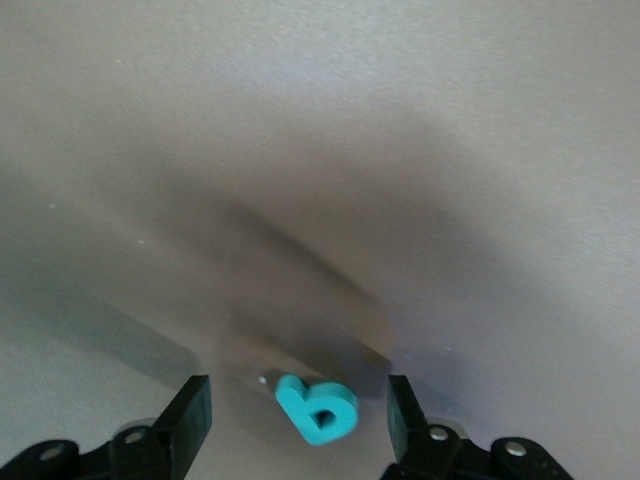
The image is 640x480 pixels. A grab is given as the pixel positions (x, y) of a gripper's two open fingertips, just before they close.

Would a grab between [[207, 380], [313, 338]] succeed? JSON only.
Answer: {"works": false, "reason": "misses"}

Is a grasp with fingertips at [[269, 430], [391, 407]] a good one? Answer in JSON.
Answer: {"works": true}

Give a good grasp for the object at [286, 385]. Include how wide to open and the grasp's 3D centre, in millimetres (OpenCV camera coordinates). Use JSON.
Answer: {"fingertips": [[271, 421], [372, 376]], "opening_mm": 48, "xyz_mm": [-1, 63, 157]}

